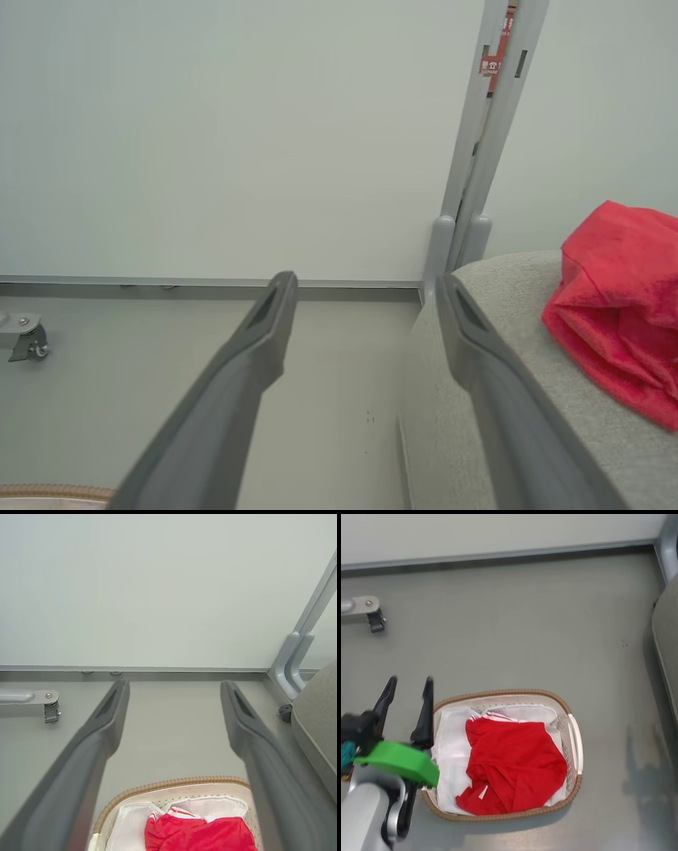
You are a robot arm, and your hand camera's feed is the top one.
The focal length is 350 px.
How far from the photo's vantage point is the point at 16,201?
59.6 centimetres

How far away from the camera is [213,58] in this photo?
0.470 metres

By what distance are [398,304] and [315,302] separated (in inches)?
7.25

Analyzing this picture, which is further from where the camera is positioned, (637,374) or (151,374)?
(151,374)

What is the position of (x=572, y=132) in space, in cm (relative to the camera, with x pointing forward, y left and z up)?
(52.7, -36.9, 19.4)

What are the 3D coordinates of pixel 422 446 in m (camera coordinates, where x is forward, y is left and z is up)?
(0.329, -0.081, -0.184)

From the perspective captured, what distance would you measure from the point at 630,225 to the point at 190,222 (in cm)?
61.4

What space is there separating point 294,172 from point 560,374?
459 millimetres

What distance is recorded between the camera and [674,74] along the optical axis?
47.0cm

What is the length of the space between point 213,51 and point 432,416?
0.515 metres

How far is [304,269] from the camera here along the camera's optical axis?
0.692 m

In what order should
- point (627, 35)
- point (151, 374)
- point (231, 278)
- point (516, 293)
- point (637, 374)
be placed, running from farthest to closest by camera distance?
point (231, 278), point (151, 374), point (627, 35), point (516, 293), point (637, 374)

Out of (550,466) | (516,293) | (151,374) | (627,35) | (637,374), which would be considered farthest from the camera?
(151,374)

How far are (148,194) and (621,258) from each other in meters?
0.638

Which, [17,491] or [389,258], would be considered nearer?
[17,491]

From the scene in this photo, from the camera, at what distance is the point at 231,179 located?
57.7 cm

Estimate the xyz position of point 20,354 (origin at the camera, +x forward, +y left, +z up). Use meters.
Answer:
(0.596, 0.548, -0.172)

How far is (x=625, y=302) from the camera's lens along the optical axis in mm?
201

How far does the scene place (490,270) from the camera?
0.353 m

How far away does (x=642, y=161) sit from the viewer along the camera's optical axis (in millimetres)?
553

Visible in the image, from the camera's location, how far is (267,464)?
505mm

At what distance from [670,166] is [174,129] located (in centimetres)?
81.7

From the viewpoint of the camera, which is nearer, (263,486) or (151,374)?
(263,486)
